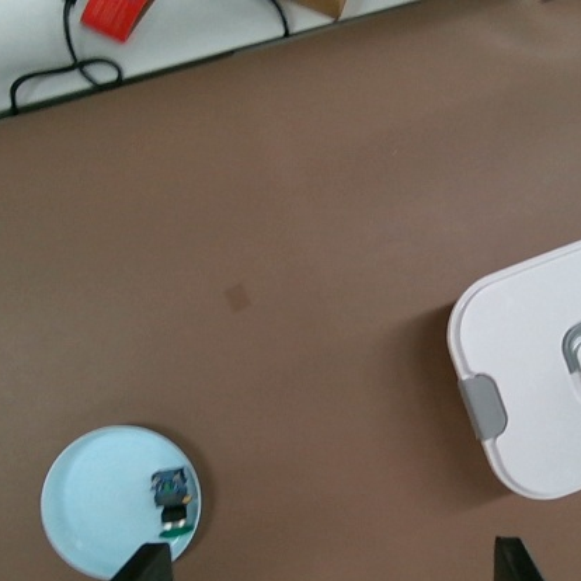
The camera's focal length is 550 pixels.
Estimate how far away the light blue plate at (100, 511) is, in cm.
63.6
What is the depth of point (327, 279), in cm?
67.6
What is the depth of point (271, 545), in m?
0.68
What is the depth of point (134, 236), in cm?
65.6
